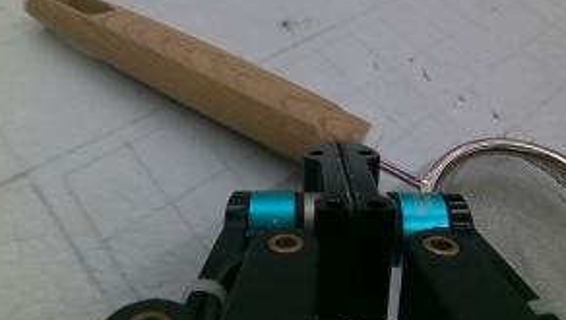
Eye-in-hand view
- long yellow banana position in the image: no long yellow banana in this image
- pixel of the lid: no lid in this image
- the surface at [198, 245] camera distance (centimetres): 11.2
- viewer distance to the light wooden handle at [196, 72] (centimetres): 12.4
